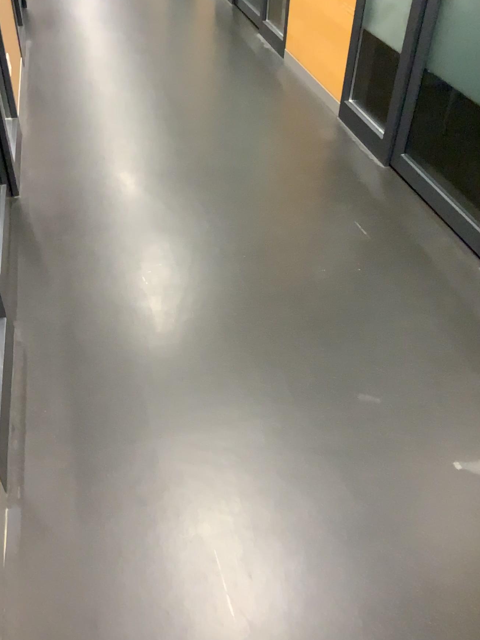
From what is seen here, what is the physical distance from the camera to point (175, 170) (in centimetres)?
289

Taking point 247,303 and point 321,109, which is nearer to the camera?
point 247,303

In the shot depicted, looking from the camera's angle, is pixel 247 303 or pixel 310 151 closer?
pixel 247 303

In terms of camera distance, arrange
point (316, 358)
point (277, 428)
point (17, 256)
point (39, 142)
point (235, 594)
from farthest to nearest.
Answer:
1. point (39, 142)
2. point (17, 256)
3. point (316, 358)
4. point (277, 428)
5. point (235, 594)

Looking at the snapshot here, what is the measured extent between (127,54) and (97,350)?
310 centimetres

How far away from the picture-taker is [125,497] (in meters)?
1.53

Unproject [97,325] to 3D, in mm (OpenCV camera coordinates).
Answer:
(-487, 19, 2017)

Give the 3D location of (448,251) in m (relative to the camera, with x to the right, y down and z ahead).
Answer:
(0.87, -0.29, 2.46)

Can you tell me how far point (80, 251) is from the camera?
2.34 m

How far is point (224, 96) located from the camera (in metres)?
3.67

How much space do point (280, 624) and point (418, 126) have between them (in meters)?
2.91

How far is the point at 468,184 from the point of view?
287 centimetres

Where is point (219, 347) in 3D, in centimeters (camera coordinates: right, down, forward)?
(-7, 9, 197)

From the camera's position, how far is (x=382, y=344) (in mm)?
2014

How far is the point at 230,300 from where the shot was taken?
2155 millimetres

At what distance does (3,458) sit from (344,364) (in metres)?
1.05

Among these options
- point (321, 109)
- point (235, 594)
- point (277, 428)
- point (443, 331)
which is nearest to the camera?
point (235, 594)

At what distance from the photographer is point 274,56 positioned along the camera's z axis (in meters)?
4.29

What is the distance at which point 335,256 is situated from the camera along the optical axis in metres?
2.40

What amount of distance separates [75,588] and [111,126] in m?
2.57

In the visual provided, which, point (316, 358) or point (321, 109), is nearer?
point (316, 358)

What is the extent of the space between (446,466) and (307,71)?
3.03 metres

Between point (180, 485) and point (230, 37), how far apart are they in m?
4.09
